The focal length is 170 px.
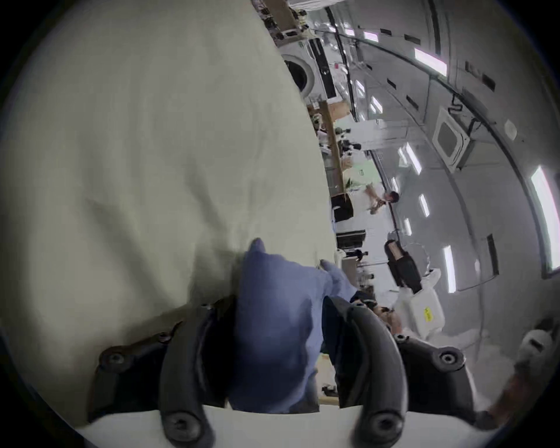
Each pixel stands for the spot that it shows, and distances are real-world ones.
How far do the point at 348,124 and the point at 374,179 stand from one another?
282.8 cm

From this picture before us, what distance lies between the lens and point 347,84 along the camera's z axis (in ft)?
18.366

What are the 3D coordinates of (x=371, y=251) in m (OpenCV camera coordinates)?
(3.166, 0.938, 5.160)

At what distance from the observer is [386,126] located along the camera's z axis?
4.992 metres

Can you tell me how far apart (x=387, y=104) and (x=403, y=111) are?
0.896 m

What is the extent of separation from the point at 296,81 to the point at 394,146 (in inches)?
275.49

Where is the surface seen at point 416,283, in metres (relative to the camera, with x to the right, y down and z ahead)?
(0.260, 0.112, 0.236)

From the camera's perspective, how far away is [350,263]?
131.62 inches

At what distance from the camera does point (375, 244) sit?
521.0 cm

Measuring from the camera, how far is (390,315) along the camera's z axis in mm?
263

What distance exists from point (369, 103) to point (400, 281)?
30.258 ft

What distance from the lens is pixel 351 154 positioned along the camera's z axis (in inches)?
159.37

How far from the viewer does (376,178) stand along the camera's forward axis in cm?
464.2

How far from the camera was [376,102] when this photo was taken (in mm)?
5307

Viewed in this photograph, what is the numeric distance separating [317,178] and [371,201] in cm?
228.4

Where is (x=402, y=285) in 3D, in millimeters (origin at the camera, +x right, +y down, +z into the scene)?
(254, 128, 271)

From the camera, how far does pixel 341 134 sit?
15.296 ft

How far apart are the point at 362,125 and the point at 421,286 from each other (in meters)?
7.288
